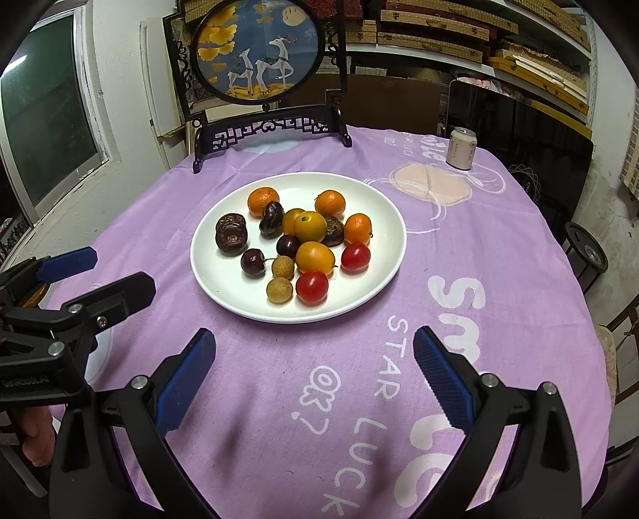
1. The point at column 520, row 319 closer than 13 cm to the lens?
no
2. Of the point at column 133, row 282 and the point at column 387, row 56, is the latter farther from the camera?
yes
3. How far back from the lens is the point at column 186, row 393 (centimeters)? Round it.
roughly 8 cm
4. Which is the closer of the two, the point at column 202, row 445 or the point at column 316, row 87?
the point at column 202, row 445
5. What's the camera depth reading for the point at column 149, row 131 (centimeters)? Round it.
roughly 105 cm
6. Measure the point at column 520, row 319 to the point at column 387, row 56, straight line. Report lengths in centimeters. Round it.
roughly 128 cm
